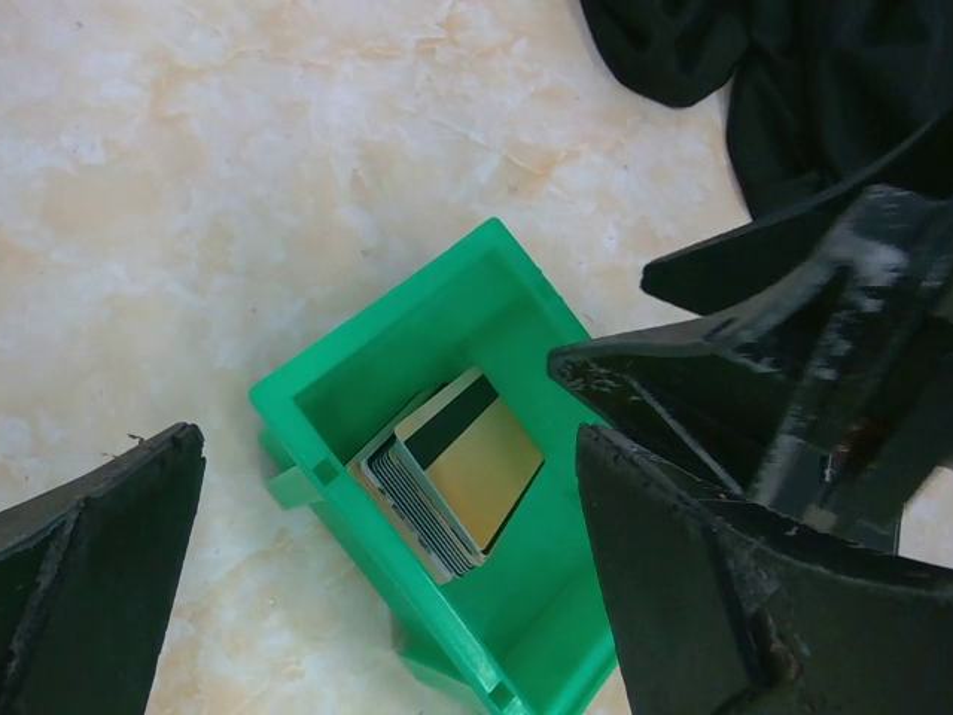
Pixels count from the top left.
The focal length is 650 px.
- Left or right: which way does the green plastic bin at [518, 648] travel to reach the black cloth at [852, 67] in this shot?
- right
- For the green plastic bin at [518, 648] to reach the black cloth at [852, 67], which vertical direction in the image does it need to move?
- up
